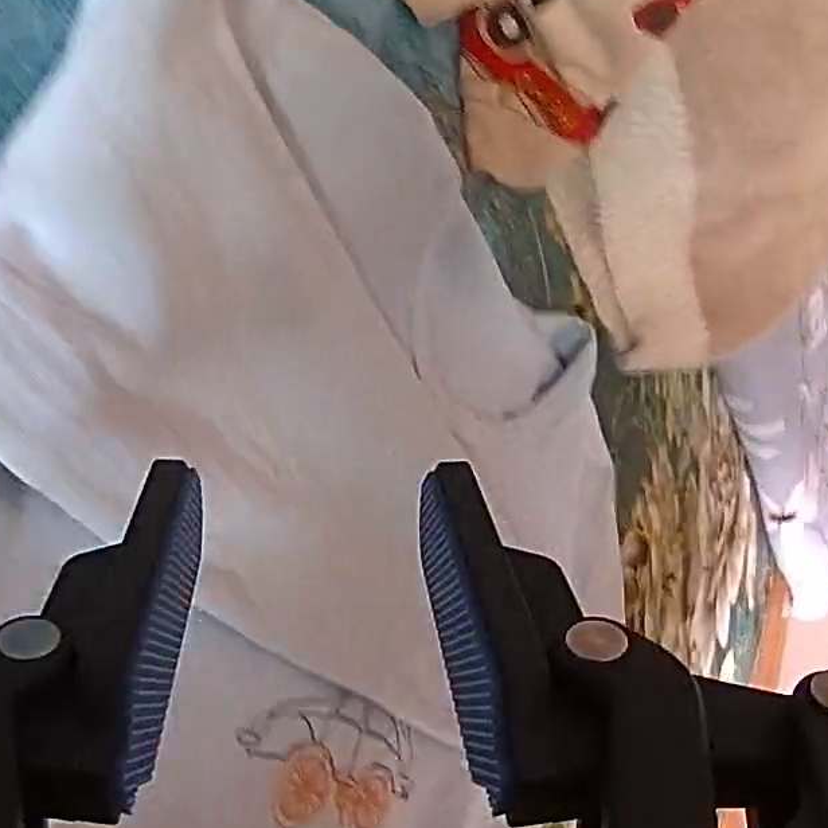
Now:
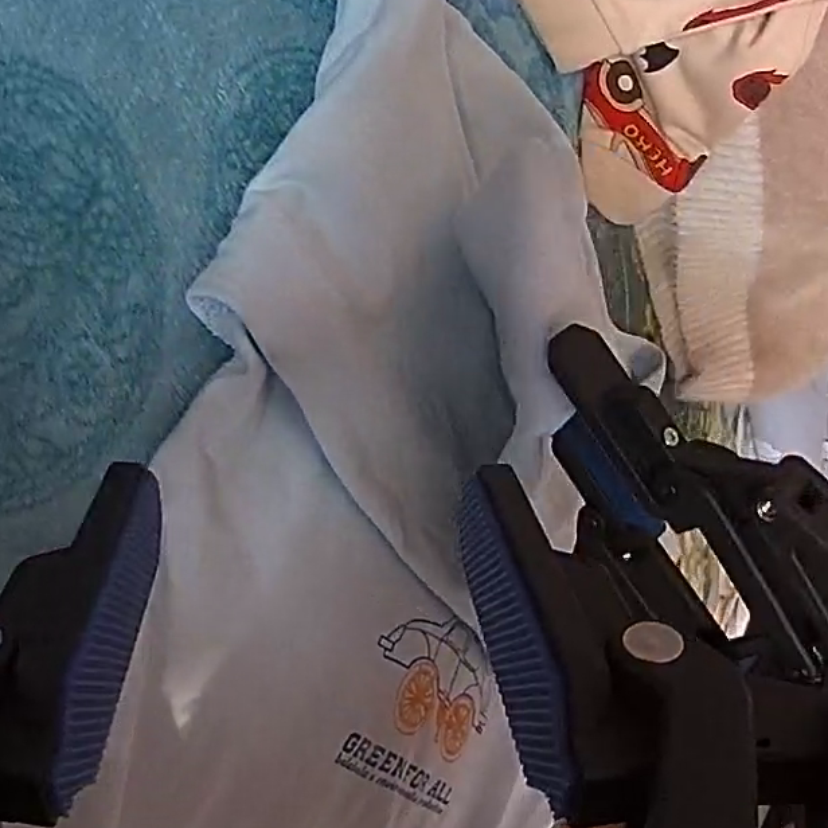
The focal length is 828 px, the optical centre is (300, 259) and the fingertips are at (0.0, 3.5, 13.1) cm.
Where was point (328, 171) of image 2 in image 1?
[65, 193]
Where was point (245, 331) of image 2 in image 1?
out of view
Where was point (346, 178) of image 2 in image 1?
[91, 197]
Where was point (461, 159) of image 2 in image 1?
[270, 147]
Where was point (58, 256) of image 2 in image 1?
out of view
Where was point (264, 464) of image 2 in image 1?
[26, 567]
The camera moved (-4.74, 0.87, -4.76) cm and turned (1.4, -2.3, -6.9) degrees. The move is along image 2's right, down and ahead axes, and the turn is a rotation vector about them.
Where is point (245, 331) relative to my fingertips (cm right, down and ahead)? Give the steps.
Match in image 1: out of view, so can't triangulate
Depth ≈ 19.2 cm
Right of the camera = (x − centre x) × depth / focal length = (245 − 300) × 19.2 / 828 = -1.3 cm
Down from the camera = (y − centre y) × depth / focal length = (331 − 259) × 19.2 / 828 = 1.7 cm
Offset = (right, down, depth) − fingertips = (-1.3, 1.7, 19.2) − (0.0, 3.5, 13.1) = (-1.3, -1.8, 6.1) cm
Between the fingers? no
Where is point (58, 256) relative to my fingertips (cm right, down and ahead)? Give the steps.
Match in image 1: out of view, so can't triangulate
Depth ≈ 16.6 cm
Right of the camera ≈ -5.0 cm
Down from the camera ≈ -0.1 cm
Offset = (right, down, depth) − fingertips = (-5.0, -0.1, 16.6) − (0.0, 3.5, 13.1) = (-5.0, -3.6, 3.5) cm
Between the fingers? no
